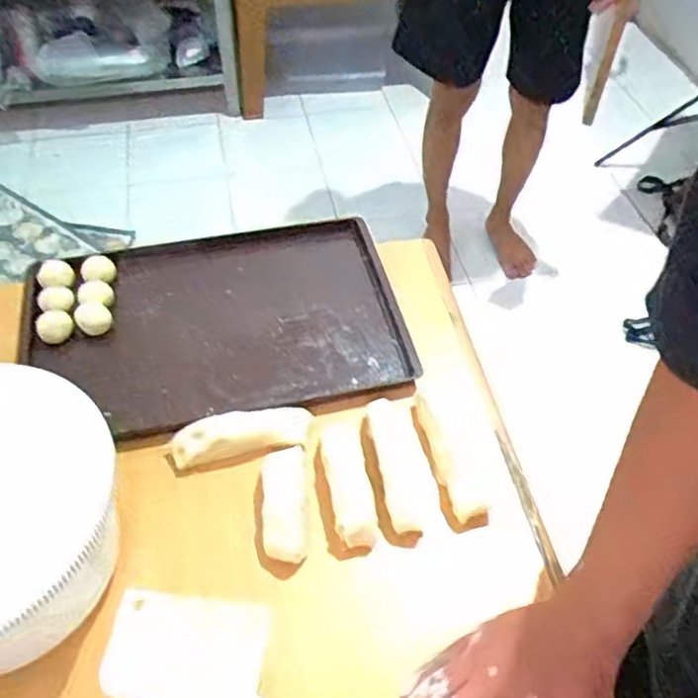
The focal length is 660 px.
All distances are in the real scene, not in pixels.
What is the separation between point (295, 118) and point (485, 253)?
2.719 ft

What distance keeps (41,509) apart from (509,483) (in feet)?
1.25

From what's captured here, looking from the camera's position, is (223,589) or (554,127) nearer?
(223,589)

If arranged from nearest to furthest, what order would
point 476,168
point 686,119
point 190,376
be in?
1. point 190,376
2. point 476,168
3. point 686,119

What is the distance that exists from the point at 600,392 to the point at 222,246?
1.53 meters

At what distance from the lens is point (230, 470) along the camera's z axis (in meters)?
0.59

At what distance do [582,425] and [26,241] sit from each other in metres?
1.69

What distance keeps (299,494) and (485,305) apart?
1297 mm

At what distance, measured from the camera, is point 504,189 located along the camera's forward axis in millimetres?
1940

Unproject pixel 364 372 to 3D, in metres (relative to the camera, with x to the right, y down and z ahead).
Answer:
(0.015, 0.023, 0.653)

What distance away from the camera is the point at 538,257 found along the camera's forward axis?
5.947ft

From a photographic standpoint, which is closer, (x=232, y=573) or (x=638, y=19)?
(x=232, y=573)

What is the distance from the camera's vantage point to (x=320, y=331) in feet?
2.24

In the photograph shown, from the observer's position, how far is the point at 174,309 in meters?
0.70

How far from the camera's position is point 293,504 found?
1.794 feet

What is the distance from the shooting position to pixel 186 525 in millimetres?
564

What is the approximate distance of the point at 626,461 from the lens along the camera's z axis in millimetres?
454

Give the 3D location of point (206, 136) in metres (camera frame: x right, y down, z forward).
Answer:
(-0.492, -0.731, 2.285)

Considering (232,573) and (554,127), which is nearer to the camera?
(232,573)

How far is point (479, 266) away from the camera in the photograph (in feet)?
6.74

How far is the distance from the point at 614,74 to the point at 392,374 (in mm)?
2351

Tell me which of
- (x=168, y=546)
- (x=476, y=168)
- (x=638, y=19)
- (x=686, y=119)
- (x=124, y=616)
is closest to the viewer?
(x=124, y=616)

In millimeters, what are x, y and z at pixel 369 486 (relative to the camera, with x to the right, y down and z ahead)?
(17, 117, 562)
